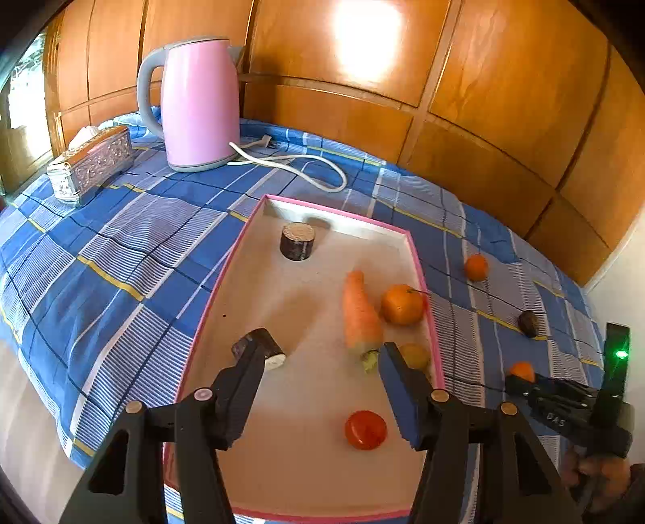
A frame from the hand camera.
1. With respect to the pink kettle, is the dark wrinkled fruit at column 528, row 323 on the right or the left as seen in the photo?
right
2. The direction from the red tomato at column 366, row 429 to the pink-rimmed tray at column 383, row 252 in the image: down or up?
up
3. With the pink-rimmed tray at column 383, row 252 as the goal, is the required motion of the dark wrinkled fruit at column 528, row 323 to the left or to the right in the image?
left
